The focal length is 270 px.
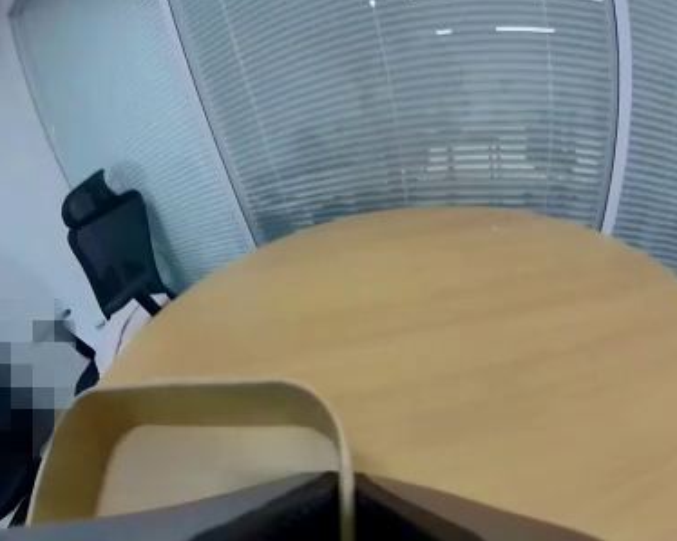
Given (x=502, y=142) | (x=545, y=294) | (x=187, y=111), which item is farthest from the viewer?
(x=187, y=111)

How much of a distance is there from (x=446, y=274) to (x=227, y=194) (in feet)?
2.65

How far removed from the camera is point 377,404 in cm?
22.9

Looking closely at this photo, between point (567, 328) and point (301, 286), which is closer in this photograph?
point (567, 328)

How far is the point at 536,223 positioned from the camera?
51.8 cm

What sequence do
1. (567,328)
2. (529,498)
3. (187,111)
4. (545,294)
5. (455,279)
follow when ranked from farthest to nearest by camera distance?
1. (187,111)
2. (455,279)
3. (545,294)
4. (567,328)
5. (529,498)

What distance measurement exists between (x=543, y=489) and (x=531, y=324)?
190mm

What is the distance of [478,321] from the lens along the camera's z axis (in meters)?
0.30

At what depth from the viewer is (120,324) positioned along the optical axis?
0.97 m

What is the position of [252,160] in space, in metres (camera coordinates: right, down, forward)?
(-0.271, -0.359, 0.865)

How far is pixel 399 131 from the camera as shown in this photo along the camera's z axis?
0.69 m

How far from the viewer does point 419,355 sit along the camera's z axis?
273 millimetres

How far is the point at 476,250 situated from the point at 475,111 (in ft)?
1.27

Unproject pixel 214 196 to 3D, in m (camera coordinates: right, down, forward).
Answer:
(-0.449, -0.284, 0.979)

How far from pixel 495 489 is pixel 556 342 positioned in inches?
7.11

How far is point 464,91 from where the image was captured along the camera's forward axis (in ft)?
1.92

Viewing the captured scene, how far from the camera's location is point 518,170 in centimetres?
62.2

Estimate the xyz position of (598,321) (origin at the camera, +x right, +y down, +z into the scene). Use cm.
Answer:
(31.2, 4.3, 25.0)

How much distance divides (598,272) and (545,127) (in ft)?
1.36

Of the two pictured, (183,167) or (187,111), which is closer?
(187,111)

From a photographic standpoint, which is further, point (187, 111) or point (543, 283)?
point (187, 111)

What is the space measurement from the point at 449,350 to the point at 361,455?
146 mm

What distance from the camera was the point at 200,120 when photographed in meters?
0.82
